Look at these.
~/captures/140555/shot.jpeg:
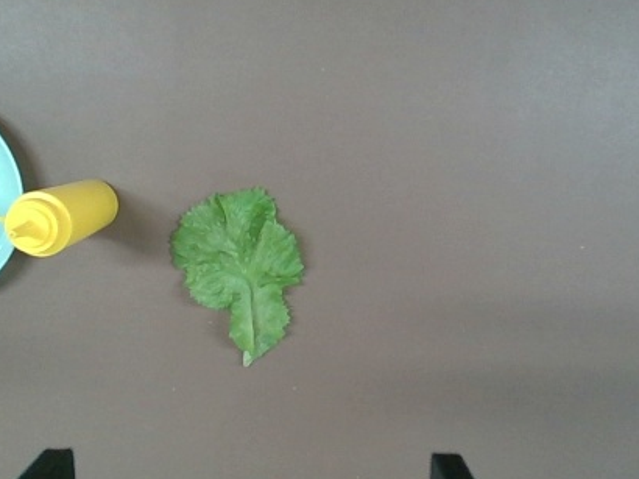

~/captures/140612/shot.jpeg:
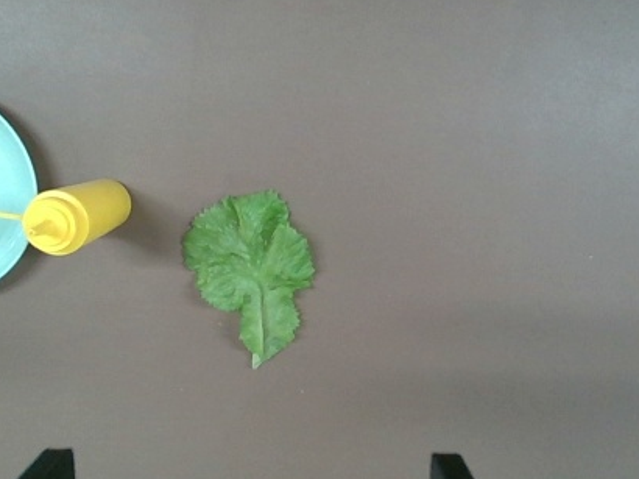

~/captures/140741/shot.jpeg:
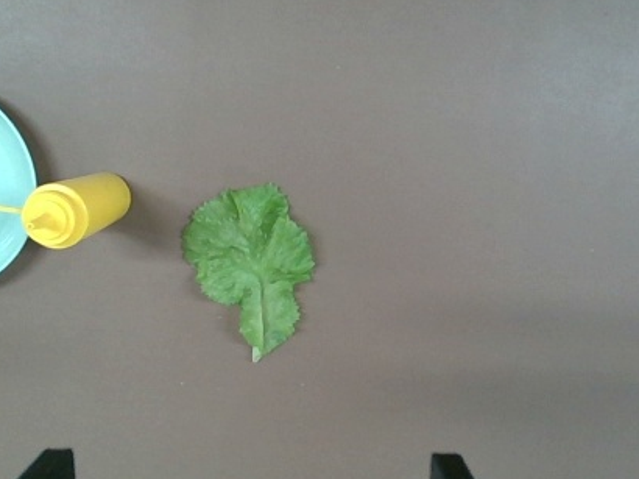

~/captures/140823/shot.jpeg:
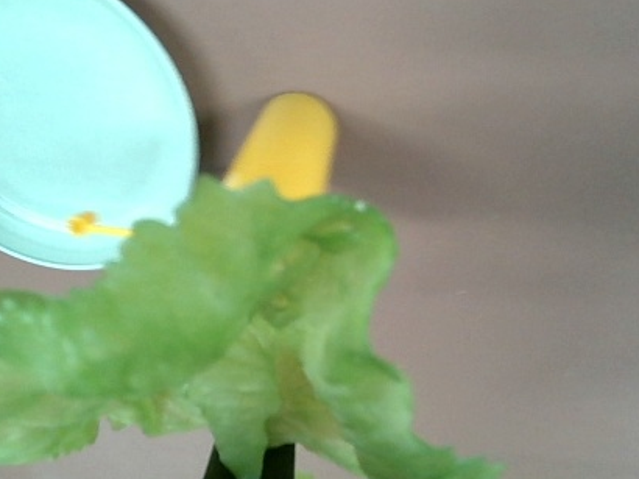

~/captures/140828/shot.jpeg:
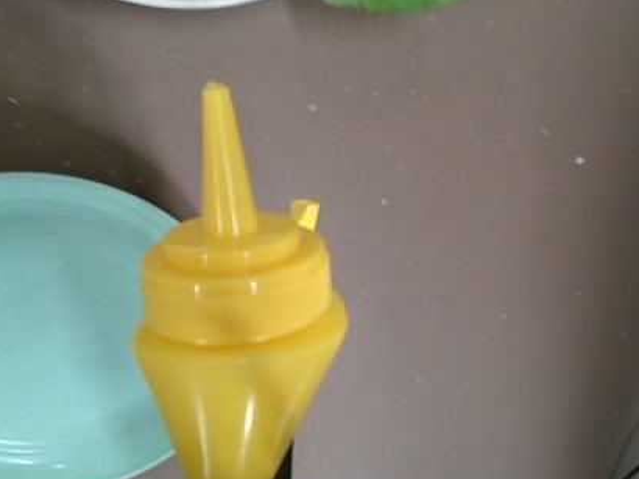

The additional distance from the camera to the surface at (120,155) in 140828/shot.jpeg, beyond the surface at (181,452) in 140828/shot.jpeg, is 15.7 cm.
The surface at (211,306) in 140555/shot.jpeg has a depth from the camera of 57.2 cm.
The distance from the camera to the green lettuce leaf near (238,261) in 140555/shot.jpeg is 57.0 cm.
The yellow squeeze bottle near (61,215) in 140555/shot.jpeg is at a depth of 42.8 cm.
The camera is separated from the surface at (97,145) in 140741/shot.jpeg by 55.9 cm.
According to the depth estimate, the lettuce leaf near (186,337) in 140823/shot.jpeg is 12.9 cm from the camera.
